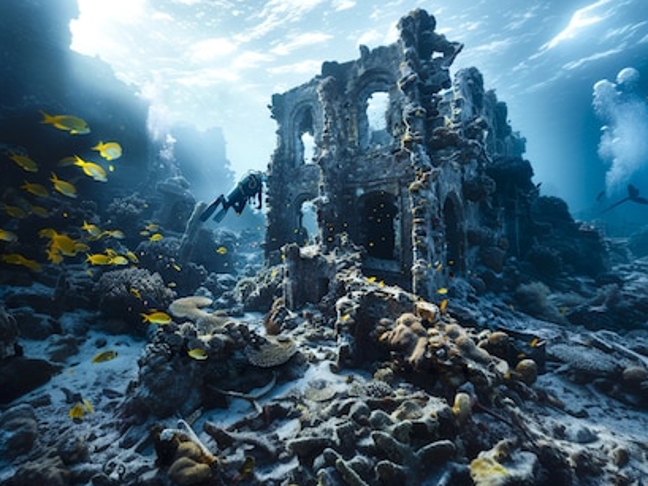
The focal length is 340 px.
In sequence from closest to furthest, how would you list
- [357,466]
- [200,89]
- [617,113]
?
[357,466] → [200,89] → [617,113]

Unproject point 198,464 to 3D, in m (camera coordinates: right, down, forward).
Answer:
(-1.59, 2.73, 4.30)

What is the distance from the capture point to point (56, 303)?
34.3ft

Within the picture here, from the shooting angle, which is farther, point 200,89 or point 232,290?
point 200,89

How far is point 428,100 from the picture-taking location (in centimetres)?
1372

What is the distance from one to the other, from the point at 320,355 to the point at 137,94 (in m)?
29.5

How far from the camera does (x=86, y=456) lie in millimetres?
5039

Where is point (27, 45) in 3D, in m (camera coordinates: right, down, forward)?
(-19.56, -13.05, 20.04)

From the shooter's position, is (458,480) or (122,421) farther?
(122,421)

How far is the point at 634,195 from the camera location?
26990mm

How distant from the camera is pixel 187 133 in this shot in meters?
45.0

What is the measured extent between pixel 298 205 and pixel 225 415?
1341 cm

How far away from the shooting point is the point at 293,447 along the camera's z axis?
4481 mm

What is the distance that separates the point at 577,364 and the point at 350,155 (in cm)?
1081

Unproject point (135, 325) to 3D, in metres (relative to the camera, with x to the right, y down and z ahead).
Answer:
(-6.46, 2.74, 11.24)

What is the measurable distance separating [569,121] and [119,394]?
258 feet

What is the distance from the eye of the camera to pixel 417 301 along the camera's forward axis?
26.5 feet

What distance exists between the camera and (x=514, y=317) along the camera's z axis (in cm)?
1362

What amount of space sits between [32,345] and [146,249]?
8.96 meters

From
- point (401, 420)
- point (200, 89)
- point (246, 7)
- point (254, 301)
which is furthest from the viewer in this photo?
point (200, 89)

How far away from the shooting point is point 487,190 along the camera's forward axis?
668 inches

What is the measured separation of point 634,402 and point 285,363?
7028 mm

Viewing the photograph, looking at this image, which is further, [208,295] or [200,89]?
[200,89]
